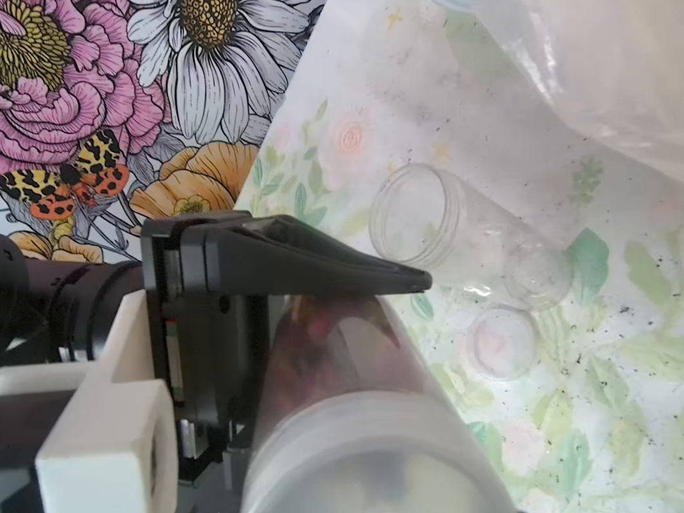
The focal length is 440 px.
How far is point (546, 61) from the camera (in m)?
0.14
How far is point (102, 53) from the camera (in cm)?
53.0
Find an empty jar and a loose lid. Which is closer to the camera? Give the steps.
Empty jar: at (414, 217), depth ≈ 22.6 cm
Loose lid: at (500, 341), depth ≈ 36.5 cm
Comparison: 22.6 < 36.5
Closer to the camera: empty jar
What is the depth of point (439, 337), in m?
0.41
